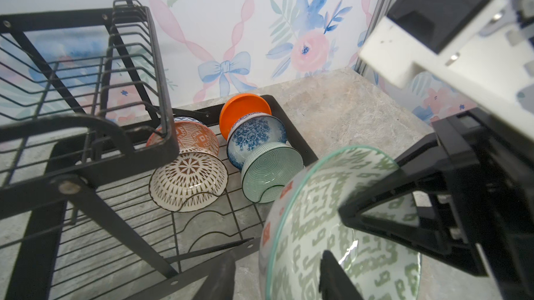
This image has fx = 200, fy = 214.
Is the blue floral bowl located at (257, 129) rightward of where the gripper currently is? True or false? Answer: false
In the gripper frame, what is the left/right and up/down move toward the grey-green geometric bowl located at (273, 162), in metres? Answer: Move 0.004 m to the left and 0.097 m down.
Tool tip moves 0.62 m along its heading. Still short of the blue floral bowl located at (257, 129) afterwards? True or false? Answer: false
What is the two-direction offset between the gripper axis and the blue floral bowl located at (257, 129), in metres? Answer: To center the blue floral bowl located at (257, 129) on the tool axis, the gripper moves 0.037 m to the left and 0.067 m down.
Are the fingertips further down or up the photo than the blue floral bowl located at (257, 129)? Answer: In the photo, the fingertips appear further down.
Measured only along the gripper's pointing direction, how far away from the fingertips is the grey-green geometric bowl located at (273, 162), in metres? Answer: 0.247 m.
